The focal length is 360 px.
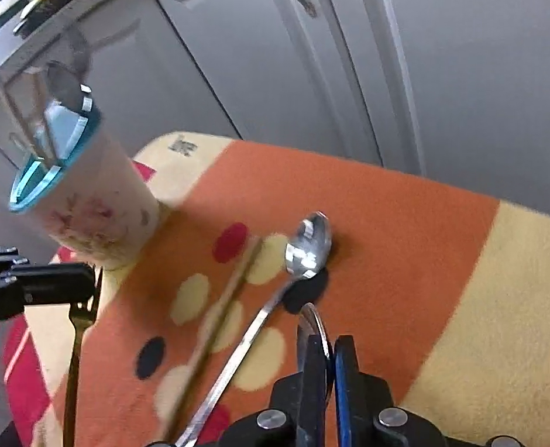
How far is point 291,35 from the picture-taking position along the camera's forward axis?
0.563 meters

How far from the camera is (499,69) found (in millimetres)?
360

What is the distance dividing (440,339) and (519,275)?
5.9 centimetres

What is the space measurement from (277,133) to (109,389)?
28.76 inches

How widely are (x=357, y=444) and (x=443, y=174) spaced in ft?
2.001

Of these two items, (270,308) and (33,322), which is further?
(33,322)

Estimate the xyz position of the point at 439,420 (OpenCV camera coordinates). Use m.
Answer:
(0.077, 0.094, 0.141)

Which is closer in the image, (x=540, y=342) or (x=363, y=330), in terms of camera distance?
(x=540, y=342)

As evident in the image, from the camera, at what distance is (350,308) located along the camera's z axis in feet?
0.660

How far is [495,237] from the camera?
18.5 cm

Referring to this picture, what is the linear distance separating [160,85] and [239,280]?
2.300ft

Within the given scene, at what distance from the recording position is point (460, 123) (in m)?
0.478

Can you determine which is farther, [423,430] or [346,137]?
[346,137]

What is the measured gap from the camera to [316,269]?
22.4cm

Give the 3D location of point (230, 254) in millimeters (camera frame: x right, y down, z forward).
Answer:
(-34, 23, 270)

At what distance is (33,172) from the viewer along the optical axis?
30.6 cm

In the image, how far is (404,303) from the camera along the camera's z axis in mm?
188
